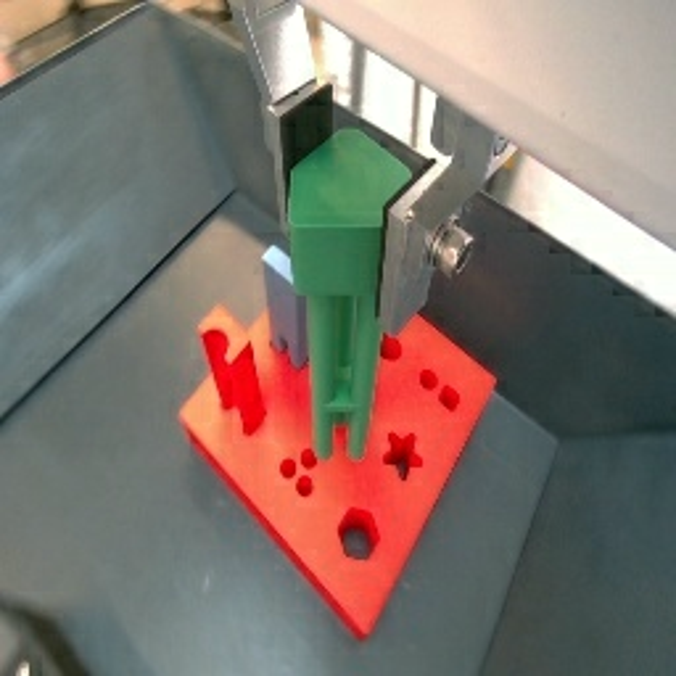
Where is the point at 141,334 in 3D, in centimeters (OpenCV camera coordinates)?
(-23.0, -0.3, 49.9)

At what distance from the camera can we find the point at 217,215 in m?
0.588

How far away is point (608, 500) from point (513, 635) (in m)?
0.127

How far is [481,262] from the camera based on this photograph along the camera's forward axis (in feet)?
1.379

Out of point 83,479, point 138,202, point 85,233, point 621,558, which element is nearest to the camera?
point 621,558

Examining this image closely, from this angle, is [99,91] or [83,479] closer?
[83,479]

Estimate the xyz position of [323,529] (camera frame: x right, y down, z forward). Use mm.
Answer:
(-6, 125, 359)

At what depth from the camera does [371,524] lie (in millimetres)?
374

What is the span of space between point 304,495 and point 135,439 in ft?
0.637

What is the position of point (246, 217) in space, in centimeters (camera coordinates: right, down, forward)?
(-11.9, -12.8, 58.7)

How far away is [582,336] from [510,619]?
0.207m

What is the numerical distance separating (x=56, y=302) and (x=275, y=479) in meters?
0.309

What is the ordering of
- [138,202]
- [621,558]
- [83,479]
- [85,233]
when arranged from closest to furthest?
[621,558] → [83,479] → [85,233] → [138,202]

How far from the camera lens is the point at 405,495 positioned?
1.227ft

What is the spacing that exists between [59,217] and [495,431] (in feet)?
1.740

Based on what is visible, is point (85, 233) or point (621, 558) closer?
point (621, 558)

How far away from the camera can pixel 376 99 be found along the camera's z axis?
0.491 m

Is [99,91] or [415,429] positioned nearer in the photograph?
[415,429]

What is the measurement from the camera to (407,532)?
0.360 meters

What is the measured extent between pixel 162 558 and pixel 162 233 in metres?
0.310

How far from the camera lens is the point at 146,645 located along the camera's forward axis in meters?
0.361

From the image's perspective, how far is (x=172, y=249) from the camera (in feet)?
1.817

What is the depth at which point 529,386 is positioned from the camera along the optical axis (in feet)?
1.472
